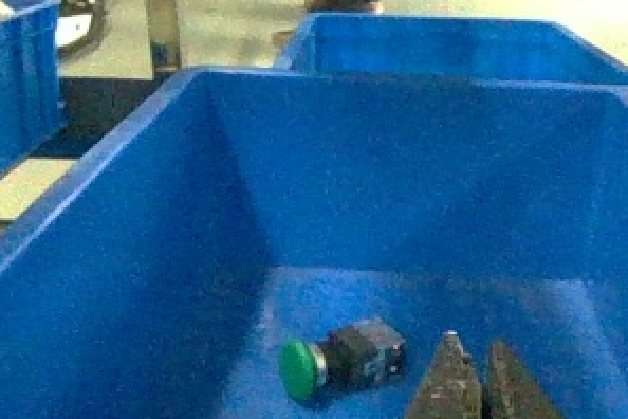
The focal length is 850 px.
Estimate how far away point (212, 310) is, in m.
0.63
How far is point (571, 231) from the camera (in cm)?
69.9
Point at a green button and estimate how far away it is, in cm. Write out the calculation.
Location: (299, 365)
Opposite edges: (290, 341), (309, 400)
Span in the image = √((309 - 290)² + (400 - 341)²) = 62 px
True span ≈ 3.9 cm
Distance = focal length × true span / span in the image = 850 × 3.9 / 62 = 53.5 cm
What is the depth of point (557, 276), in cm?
70.9
